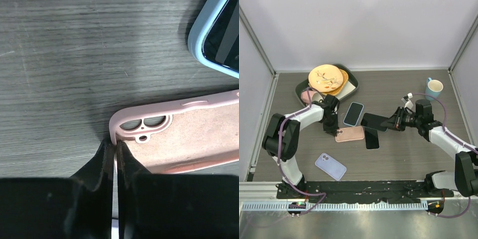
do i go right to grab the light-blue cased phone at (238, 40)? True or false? true
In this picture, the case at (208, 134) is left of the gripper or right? right
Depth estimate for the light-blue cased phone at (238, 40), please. ~101 mm
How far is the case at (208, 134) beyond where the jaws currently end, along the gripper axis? ~11 mm
